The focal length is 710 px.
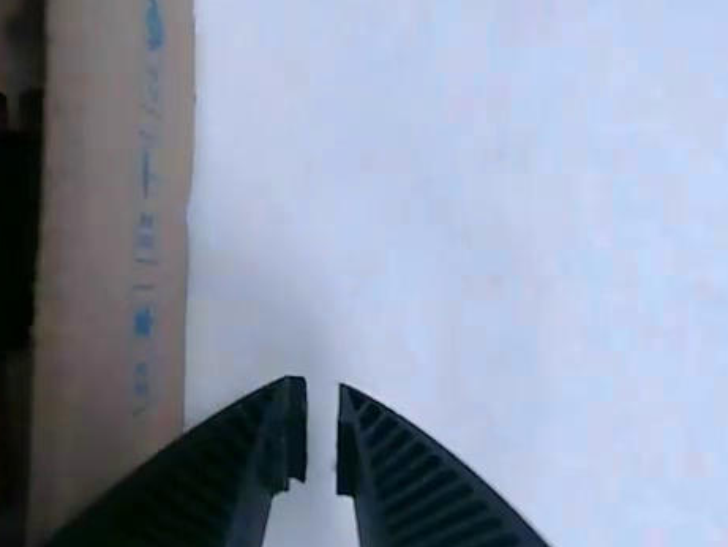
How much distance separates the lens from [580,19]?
0.447ft

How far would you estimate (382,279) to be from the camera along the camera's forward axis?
0.450ft

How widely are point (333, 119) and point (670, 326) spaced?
0.075 m

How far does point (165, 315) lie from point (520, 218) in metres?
0.068

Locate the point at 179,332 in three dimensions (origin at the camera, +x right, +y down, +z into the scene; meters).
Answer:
(-0.033, 0.011, 0.128)

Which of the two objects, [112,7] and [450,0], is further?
[450,0]

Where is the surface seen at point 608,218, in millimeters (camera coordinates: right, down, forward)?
(46, -10, 136)

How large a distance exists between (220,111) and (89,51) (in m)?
0.047

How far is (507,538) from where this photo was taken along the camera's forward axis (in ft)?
0.299

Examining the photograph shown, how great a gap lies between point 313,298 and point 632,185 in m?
0.064

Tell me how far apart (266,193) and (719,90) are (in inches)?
3.42

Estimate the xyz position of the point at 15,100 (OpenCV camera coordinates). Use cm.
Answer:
(-6.6, -3.3, 13.6)

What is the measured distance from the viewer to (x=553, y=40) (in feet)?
0.448

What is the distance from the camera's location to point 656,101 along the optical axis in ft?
0.445

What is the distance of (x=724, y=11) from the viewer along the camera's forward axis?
0.135 m

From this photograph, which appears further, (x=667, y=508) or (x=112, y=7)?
(x=667, y=508)

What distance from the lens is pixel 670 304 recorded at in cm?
13.5

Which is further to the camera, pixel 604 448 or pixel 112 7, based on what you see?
pixel 604 448

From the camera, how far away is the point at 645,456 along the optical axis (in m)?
0.135

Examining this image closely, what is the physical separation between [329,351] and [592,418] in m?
0.052

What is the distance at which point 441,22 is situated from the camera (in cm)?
13.7
